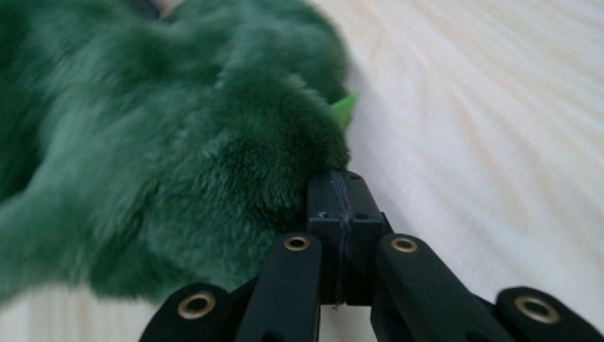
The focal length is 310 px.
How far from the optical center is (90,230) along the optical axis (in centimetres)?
8.6

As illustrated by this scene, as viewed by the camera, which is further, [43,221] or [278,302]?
[43,221]

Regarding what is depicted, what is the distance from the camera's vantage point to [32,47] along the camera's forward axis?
97 millimetres

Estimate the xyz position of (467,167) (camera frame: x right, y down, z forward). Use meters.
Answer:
(0.071, -0.001, 0.132)

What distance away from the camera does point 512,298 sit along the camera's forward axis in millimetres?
56

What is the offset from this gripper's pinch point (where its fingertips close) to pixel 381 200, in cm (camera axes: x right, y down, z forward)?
(2.5, 0.6, 1.8)

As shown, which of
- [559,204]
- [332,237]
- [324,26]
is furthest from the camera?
[324,26]

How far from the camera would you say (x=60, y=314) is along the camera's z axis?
0.128 m

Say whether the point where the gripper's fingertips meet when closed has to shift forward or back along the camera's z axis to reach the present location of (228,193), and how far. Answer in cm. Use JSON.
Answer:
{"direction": "back", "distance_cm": 2.7}

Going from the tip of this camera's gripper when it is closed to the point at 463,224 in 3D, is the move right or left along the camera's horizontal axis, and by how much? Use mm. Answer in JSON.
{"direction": "right", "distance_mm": 55}

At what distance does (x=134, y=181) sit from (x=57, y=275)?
39 millimetres

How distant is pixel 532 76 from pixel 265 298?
166 mm

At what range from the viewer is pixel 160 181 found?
0.276 feet

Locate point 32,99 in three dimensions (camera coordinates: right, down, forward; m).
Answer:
(-0.085, -0.023, 0.097)

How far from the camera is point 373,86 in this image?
160 millimetres

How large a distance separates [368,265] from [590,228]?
3.88 inches

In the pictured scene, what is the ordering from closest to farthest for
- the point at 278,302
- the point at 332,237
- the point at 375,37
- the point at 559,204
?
1. the point at 278,302
2. the point at 332,237
3. the point at 559,204
4. the point at 375,37

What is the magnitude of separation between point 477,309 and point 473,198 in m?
0.087

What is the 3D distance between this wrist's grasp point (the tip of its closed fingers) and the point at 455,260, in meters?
0.056

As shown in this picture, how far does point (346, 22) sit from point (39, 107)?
6.23 inches

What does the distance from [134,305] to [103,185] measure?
61 millimetres

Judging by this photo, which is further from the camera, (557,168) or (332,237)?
(557,168)

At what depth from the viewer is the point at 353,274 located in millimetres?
76

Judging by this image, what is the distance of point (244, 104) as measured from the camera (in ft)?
0.300

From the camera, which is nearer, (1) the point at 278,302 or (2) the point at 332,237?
(1) the point at 278,302

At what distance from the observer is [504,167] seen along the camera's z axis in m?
0.130

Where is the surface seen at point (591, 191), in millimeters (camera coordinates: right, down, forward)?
(113, 8, 120)
